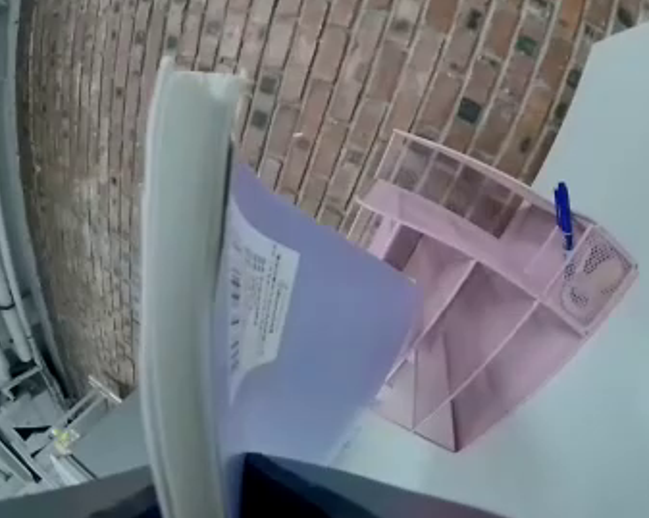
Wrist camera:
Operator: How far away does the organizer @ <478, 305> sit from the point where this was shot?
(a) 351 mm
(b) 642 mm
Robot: a
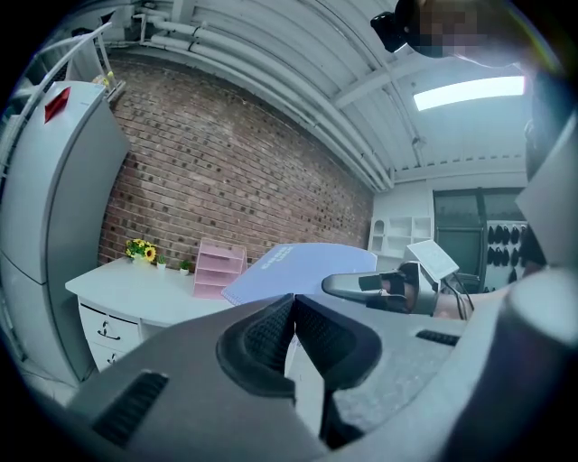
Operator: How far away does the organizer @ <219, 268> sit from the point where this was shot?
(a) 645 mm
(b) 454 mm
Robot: a
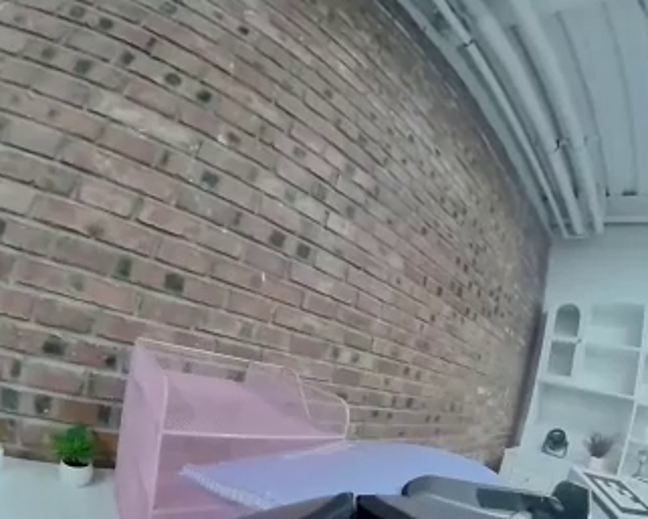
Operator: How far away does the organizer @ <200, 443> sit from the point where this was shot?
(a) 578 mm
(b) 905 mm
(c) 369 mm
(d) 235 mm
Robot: d
